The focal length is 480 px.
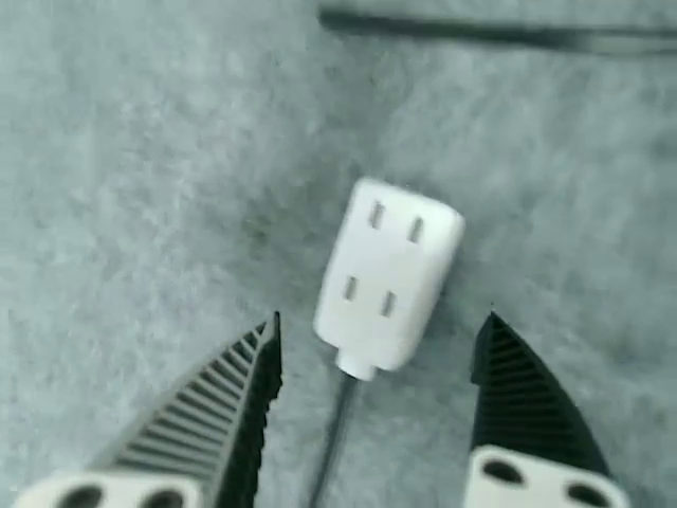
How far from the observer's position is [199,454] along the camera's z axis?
81mm

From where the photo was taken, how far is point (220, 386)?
95mm

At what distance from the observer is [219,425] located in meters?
0.087
